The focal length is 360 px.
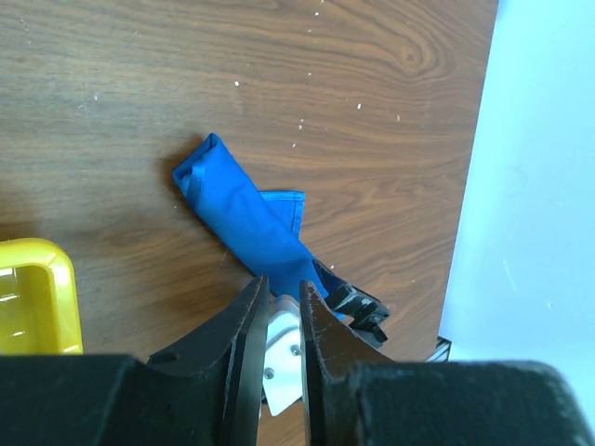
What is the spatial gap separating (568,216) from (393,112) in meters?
0.39

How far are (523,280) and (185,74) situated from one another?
0.69m

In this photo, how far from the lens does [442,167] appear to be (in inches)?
23.67

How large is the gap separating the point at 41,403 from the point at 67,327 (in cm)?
20.1

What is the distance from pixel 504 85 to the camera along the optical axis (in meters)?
0.66

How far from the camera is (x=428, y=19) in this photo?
47.6cm

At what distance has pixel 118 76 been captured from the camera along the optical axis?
242 mm

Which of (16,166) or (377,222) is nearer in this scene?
(16,166)

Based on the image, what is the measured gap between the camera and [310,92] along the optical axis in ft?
1.19

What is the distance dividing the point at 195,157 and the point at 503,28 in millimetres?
648

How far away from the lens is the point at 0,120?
0.21 meters

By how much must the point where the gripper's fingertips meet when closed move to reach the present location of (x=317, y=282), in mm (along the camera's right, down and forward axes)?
(22, 31, 204)

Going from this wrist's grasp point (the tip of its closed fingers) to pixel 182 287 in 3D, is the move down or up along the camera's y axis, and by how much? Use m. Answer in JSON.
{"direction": "down", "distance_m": 0.029}

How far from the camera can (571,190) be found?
1.993ft

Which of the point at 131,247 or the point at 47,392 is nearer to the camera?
the point at 47,392

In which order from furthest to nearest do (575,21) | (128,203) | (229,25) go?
(575,21)
(229,25)
(128,203)

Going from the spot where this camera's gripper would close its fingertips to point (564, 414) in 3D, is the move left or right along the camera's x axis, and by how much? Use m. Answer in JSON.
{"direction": "right", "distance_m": 0.031}

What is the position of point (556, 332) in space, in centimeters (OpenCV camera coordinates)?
(46.3, 19.5, 65.6)

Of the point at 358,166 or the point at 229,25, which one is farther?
the point at 358,166

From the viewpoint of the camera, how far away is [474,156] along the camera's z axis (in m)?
0.71

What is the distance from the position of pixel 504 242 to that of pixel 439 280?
0.15 m

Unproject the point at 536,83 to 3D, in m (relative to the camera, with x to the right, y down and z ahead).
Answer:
(0.405, -0.248, 0.621)

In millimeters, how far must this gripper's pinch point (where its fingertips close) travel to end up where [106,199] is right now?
175

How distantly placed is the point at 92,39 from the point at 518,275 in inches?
29.43

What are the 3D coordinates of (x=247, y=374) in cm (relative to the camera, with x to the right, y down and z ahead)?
(-1.4, 3.7, 8.8)

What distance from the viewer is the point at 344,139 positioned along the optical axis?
0.41 meters

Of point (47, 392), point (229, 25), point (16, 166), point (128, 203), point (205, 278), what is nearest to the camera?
point (47, 392)
